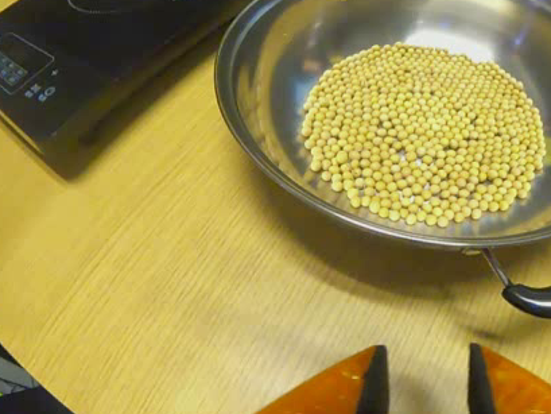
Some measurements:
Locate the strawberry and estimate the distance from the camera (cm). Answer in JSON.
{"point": null, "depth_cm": null}
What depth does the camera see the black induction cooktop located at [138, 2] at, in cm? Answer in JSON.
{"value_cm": 33.1}
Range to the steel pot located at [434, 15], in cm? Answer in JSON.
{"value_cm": 30.9}
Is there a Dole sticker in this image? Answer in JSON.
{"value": false}
